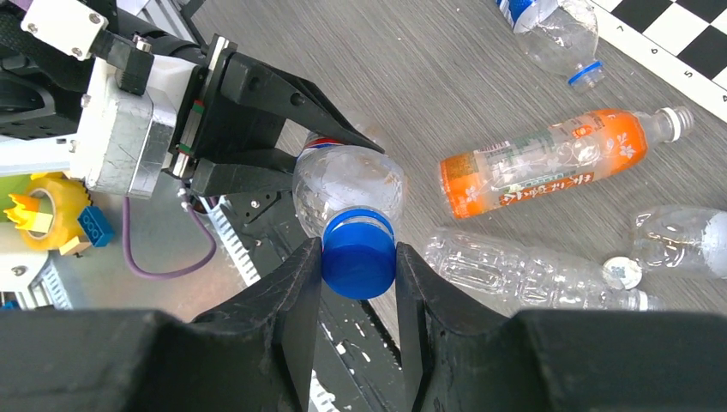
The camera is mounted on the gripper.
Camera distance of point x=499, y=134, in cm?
Depth: 40.1 centimeters.
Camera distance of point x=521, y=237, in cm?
Depth: 39.0 centimeters.
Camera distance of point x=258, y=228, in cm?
Depth: 50.5 centimeters.
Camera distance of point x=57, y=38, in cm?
Depth: 12.8 centimeters.
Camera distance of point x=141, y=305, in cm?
Depth: 57.9 centimeters.
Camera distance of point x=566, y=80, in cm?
Depth: 37.9 centimeters.
